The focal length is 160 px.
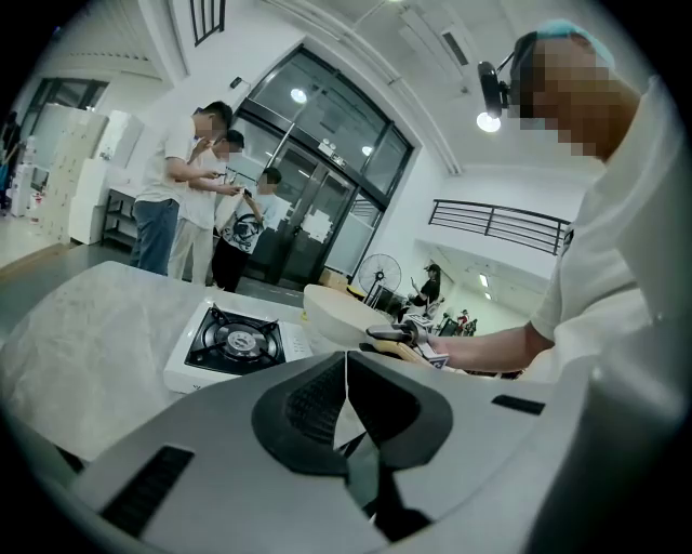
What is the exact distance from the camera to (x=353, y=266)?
3.73 metres

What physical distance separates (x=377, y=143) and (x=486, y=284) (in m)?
4.69

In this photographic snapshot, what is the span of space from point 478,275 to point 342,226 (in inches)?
157.37

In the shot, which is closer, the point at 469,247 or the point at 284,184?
the point at 284,184

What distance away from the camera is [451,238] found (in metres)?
3.38

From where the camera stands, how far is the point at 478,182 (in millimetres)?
3103

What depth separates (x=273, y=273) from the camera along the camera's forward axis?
2820 mm

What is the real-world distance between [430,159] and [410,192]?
1.28m

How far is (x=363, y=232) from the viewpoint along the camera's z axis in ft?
11.77

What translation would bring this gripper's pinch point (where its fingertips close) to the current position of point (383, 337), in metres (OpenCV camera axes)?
(0.078, 0.080, 0.230)

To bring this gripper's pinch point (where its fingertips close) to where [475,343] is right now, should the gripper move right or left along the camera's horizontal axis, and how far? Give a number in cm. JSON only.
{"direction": "right", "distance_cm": 30.1}

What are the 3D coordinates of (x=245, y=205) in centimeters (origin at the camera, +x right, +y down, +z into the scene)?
(-93.0, -67.4, 134.5)

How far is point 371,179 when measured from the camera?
10.705ft

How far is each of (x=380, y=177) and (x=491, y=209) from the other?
2.65 m

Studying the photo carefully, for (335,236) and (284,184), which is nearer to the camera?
(284,184)

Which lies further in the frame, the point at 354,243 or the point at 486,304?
the point at 486,304

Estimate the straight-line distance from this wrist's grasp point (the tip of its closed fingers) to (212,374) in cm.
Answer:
29.5

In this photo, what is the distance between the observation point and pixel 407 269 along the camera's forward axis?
13.668 feet

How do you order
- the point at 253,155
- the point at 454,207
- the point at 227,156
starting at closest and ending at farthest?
1. the point at 227,156
2. the point at 253,155
3. the point at 454,207

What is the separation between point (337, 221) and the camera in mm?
3131

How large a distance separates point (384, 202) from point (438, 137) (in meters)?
2.16

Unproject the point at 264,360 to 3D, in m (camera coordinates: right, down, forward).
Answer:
(-0.177, 0.189, 0.318)

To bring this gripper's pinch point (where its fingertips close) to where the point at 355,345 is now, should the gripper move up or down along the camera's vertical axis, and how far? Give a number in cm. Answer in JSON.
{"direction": "down", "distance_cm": 12.3}

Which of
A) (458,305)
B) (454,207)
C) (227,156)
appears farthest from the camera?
(458,305)

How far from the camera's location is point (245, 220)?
1371 millimetres

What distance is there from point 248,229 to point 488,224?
430.9cm

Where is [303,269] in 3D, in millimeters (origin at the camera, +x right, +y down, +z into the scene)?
(-790, -117, 3103)
